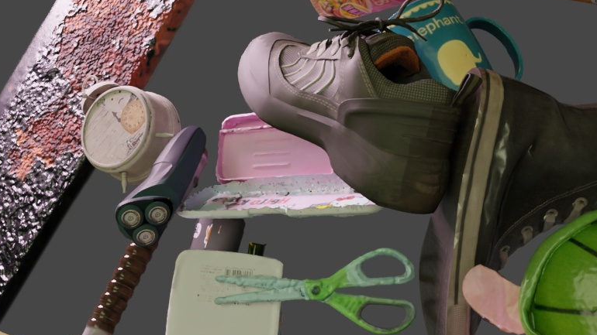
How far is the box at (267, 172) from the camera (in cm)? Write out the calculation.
Edge pixels: (180, 208), (380, 208)
True size ≈ 18.2 cm
Size in the image = 380 - 180 = 200 px
Focal length ≈ 710 px
Depth = focal length * true size / size in the image = 710 * 18.2 / 200 = 64.6 cm
